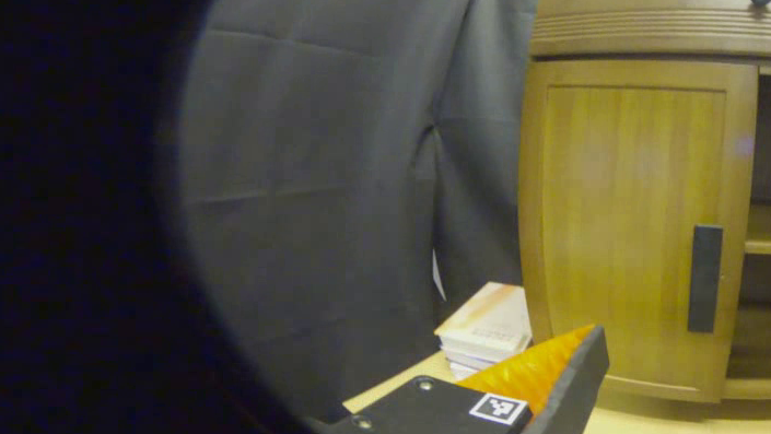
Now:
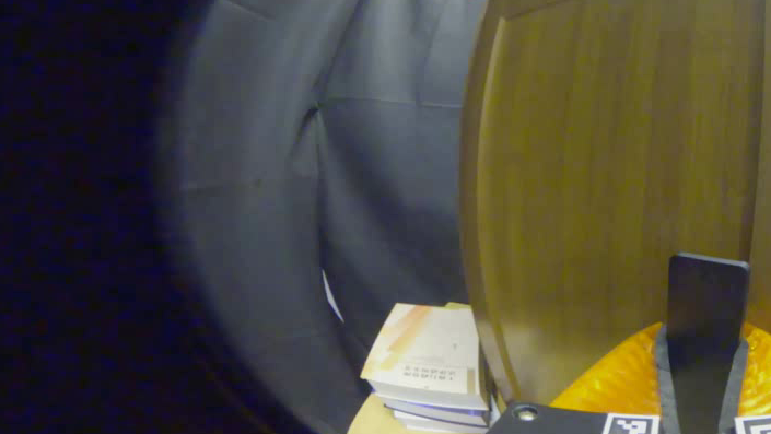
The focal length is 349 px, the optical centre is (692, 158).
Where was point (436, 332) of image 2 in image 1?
[513, 305]
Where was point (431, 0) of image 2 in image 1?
[521, 30]
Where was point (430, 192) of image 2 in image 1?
hidden
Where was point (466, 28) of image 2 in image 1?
hidden
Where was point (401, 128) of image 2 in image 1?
[506, 142]
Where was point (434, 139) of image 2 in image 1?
hidden
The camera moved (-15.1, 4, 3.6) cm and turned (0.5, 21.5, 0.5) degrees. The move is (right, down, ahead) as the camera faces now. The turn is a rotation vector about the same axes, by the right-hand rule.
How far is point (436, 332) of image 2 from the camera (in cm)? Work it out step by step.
Same point in image 1: (513, 305)
Lens distortion: too large to triangulate
Depth ≈ 38.2 cm
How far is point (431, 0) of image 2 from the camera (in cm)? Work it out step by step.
Same point in image 1: (521, 30)
Lens distortion: too large to triangulate
Depth ≈ 66.4 cm
